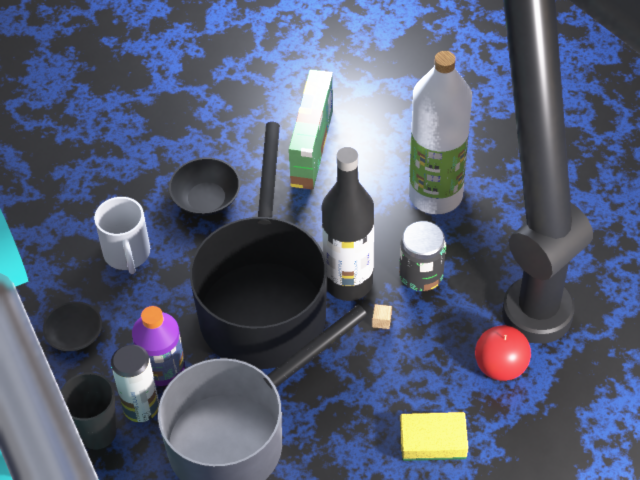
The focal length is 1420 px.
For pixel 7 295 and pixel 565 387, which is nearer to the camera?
pixel 7 295

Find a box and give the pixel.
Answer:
(311,129)

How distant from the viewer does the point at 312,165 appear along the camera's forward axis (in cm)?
226.3

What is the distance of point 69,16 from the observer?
2564 mm

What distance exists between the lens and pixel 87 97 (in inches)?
96.26

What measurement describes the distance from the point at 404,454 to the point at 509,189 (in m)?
0.525

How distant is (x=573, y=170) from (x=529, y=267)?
376 mm

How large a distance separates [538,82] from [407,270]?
47.4 centimetres

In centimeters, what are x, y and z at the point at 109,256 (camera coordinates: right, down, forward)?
(-32.6, 2.6, 220.7)

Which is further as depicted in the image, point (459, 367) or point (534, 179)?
point (459, 367)

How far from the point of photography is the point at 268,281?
7.221ft

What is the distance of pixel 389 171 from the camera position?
2.332 metres

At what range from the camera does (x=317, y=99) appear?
2.304 metres

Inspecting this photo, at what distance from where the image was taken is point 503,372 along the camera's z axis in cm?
204.5

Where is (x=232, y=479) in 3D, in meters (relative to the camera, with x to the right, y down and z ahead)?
(-0.120, 0.328, 1.948)

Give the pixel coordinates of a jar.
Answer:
[422,256]

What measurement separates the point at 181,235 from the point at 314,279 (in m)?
0.237

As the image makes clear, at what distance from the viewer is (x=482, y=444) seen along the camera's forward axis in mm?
2028

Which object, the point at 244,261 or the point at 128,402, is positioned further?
the point at 244,261
